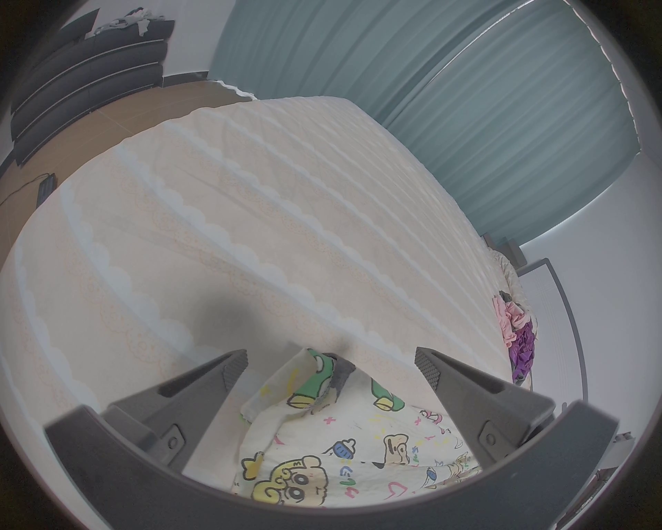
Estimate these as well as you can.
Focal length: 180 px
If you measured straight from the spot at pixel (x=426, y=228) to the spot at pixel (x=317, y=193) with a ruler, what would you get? 292 millimeters or so.
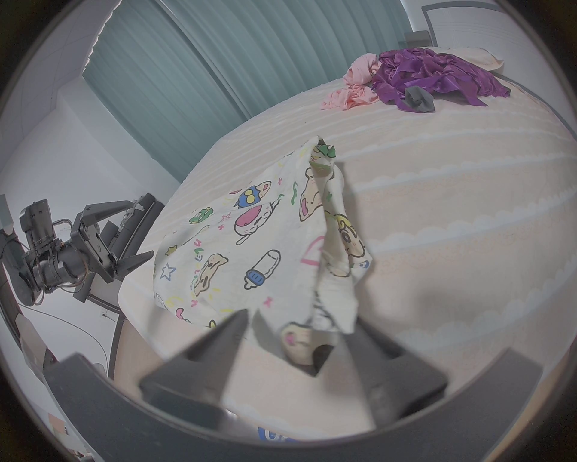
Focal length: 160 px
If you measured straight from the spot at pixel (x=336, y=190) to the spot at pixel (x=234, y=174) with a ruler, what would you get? 343 millimeters or so.
